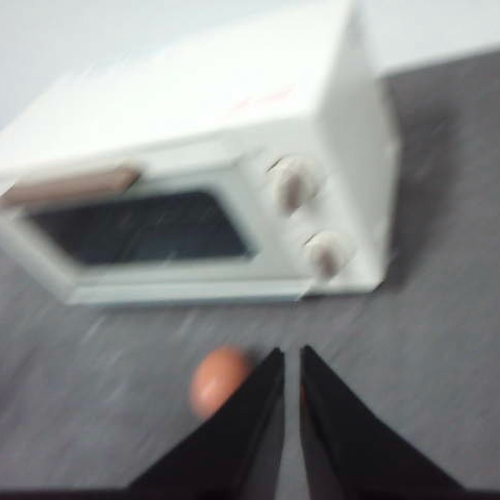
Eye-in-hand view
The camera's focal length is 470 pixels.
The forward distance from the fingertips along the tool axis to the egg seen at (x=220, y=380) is 0.210 m.
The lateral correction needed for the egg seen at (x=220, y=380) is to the left.
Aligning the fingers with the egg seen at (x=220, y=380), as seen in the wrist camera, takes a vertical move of 0.164 m down.
